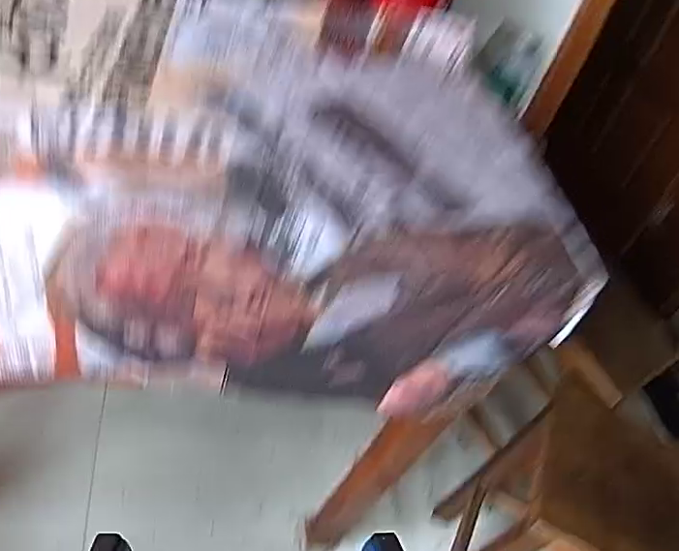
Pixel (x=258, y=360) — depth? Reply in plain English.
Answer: 49.1 centimetres.
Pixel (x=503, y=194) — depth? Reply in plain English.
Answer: 50.4 centimetres.
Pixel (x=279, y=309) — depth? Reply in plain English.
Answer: 44.4 centimetres.
